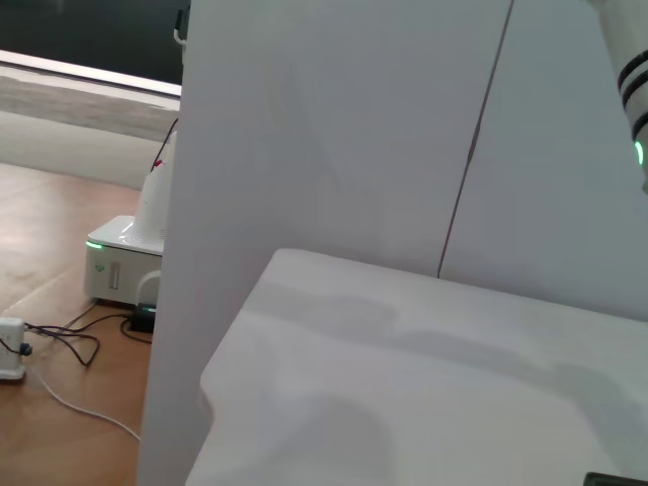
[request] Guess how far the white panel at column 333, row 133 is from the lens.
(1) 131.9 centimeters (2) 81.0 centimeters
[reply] 2
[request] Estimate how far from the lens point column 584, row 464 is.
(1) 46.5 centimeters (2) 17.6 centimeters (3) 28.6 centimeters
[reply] 1
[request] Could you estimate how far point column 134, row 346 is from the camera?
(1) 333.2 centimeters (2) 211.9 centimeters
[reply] 2
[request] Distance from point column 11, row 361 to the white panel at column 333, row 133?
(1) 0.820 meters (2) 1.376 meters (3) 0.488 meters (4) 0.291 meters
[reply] 2
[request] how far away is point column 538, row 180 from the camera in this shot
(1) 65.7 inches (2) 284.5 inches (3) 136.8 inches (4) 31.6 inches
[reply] 4
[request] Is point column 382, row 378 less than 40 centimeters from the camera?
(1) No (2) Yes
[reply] 1
